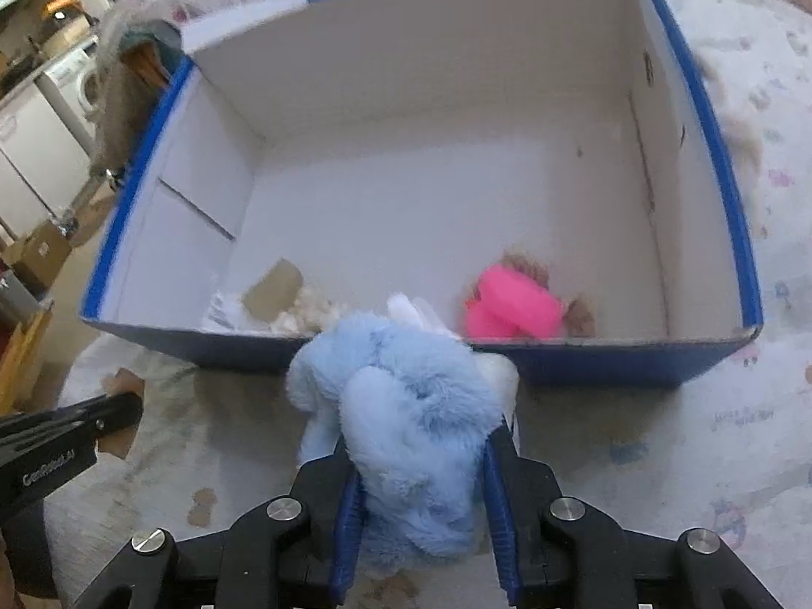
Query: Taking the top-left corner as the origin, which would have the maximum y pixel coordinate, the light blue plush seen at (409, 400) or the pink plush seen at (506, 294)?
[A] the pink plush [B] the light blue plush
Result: B
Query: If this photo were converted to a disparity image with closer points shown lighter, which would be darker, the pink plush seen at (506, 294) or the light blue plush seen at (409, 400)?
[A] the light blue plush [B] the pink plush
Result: B
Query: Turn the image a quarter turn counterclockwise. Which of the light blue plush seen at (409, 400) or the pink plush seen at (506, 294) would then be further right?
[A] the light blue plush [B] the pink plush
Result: A
